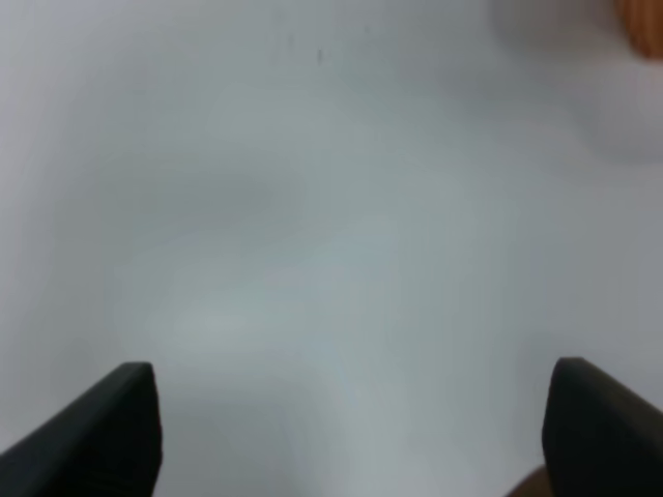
What's the range from the camera to the surface at 321,344? Roughly is fine. Write numbers in words.
Three hundred sixty-two millimetres.
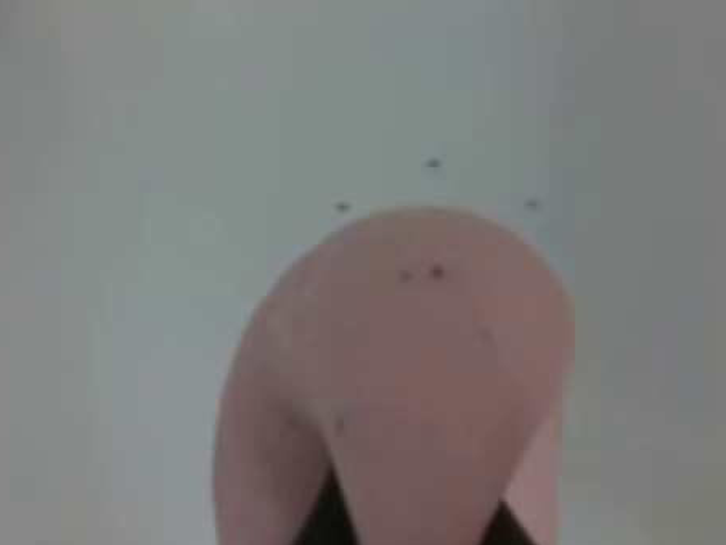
What's the range from the camera to the surface at 554,79? Roughly is fine. Write numbers in words.
Two hundred ninety-nine millimetres.
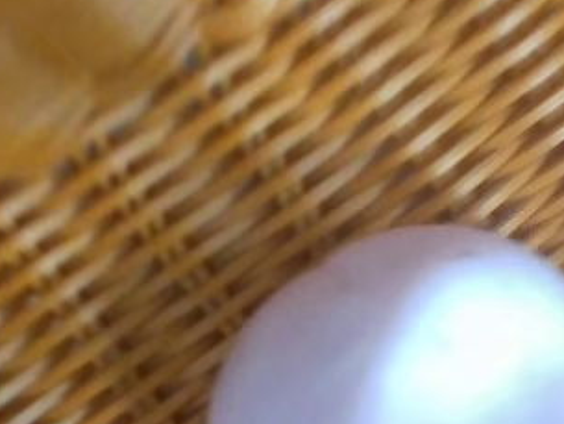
What's the range from the camera to the surface at 409,43? Roughly is fine. Write numbers in words.
Two hundred twenty-seven millimetres.
